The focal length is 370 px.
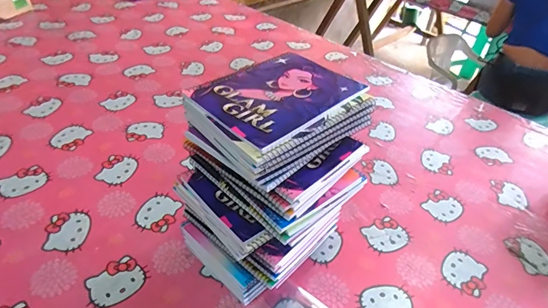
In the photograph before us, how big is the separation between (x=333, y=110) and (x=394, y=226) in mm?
333

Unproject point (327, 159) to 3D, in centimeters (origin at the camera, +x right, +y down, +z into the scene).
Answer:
(7.2, 0.8, 48.0)

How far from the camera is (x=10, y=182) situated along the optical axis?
0.745 metres

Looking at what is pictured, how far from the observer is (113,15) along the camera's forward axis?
1380mm

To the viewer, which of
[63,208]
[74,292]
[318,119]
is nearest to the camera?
[318,119]

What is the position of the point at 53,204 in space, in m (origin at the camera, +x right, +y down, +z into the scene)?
(-0.397, 0.093, 0.702)

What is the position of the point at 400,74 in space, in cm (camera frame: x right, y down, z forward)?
(40.3, -25.2, 114.9)

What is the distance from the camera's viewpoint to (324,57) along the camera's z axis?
121.7 cm

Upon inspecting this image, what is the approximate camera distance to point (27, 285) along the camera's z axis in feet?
1.906

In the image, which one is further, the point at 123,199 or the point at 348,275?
the point at 123,199

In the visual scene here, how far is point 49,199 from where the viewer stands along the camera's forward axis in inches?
28.08

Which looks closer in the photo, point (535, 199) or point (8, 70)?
point (535, 199)

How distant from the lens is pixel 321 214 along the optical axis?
18.52 inches

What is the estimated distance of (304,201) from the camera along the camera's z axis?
0.451 m

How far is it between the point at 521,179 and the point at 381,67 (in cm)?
55.6

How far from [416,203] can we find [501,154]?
0.312 meters

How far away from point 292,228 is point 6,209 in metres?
0.560

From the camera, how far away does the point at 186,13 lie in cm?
144.4

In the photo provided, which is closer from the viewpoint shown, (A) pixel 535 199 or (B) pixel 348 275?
(B) pixel 348 275

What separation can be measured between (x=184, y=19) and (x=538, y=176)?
4.055 ft

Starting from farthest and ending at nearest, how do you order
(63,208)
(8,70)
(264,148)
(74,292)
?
(8,70) → (63,208) → (74,292) → (264,148)

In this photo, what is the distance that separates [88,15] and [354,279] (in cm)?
130.9

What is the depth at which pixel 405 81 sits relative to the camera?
3.678 feet
